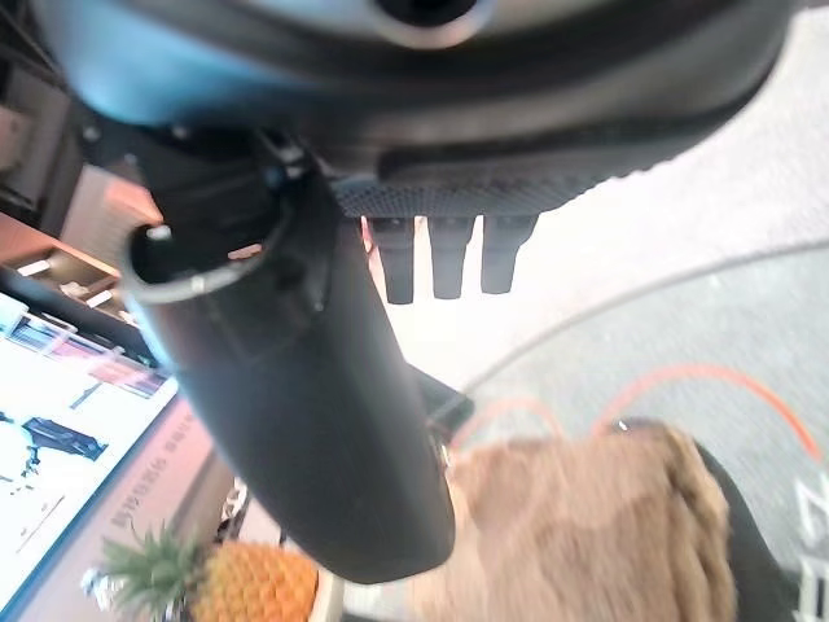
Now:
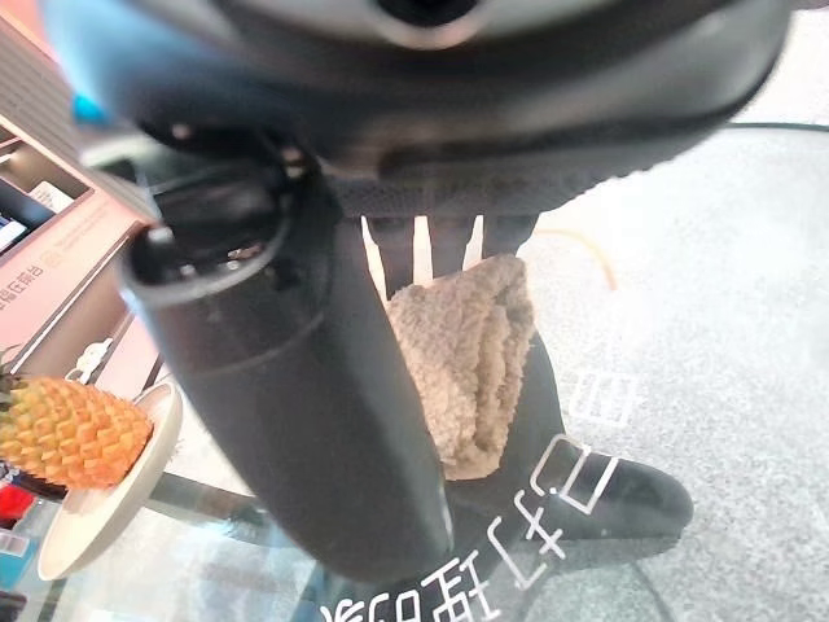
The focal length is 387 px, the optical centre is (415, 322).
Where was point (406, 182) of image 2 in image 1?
on the gripper
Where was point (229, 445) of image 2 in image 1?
on the gripper
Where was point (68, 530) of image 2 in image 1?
out of view
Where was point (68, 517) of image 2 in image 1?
out of view
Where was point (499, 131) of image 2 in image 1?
on the gripper
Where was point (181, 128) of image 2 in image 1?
on the gripper
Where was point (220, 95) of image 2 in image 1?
on the gripper
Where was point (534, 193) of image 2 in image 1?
on the gripper
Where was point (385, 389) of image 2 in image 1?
moved
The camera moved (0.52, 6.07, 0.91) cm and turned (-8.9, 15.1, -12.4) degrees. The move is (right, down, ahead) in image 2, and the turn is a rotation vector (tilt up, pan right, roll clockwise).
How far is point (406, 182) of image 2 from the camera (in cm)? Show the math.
In image 1: it moves with the camera, so can't triangulate
Estimated depth ≈ 6.0 cm
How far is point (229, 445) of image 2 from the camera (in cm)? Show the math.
In image 1: it moves with the camera, so can't triangulate
Estimated depth ≈ 6.2 cm
